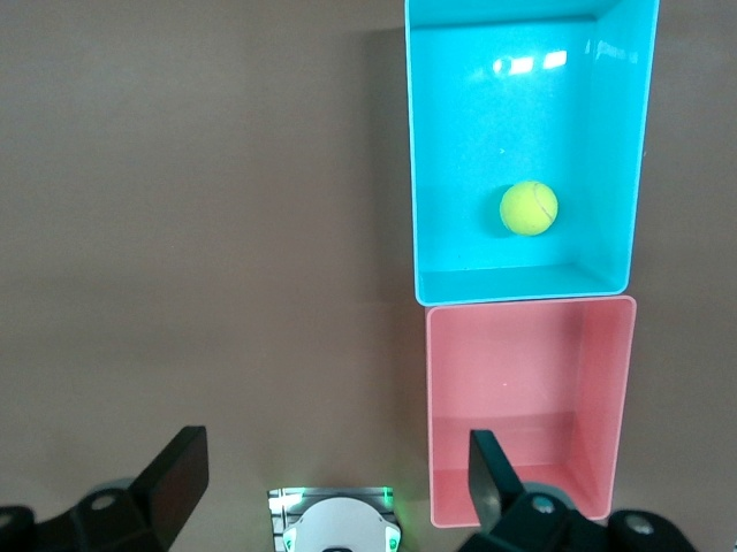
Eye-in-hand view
the surface at x=507, y=131 camera distance ... 544 mm
the surface at x=456, y=220 distance to camera ... 575 mm
the surface at x=344, y=329 distance from the surface at x=708, y=343 ... 513 mm
3D distance between the surface at x=691, y=519 and the surface at x=104, y=228 ... 980 mm
spatial distance the surface at x=456, y=220 to the surface at x=507, y=131 ... 123 mm
the surface at x=691, y=519 depth ... 708 mm
the surface at x=344, y=329 vs the surface at x=258, y=48 nearer camera ... the surface at x=258, y=48
